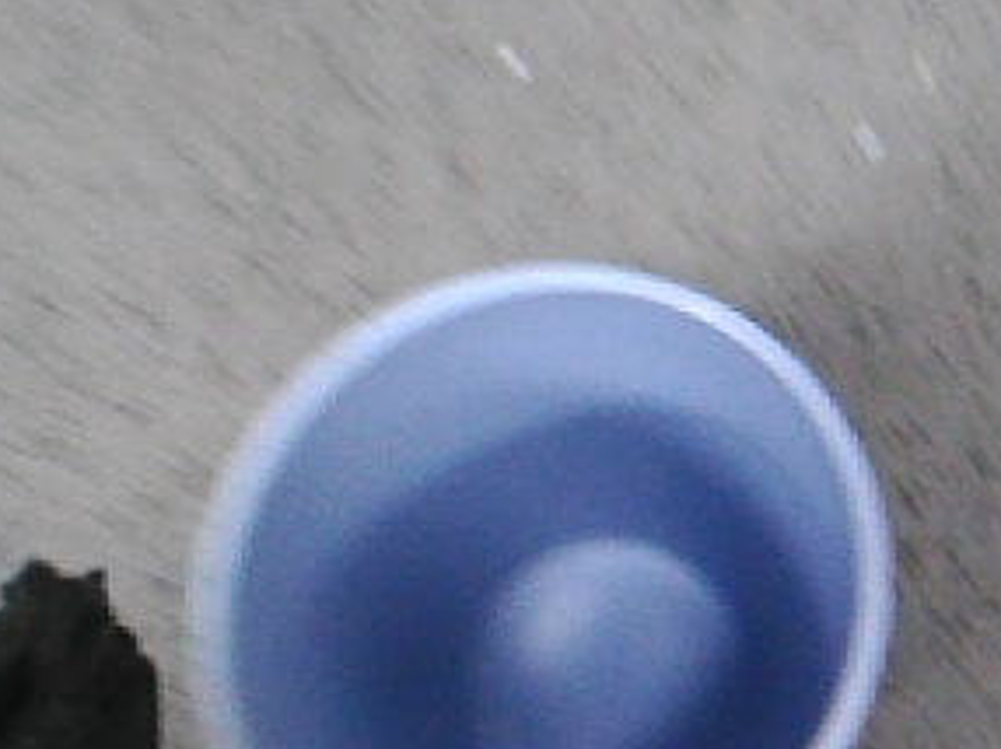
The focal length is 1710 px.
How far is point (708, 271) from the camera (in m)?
0.315
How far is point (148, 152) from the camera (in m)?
0.325
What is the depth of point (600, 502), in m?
0.286
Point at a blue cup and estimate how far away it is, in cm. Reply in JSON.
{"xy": [547, 551], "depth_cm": 29.8}
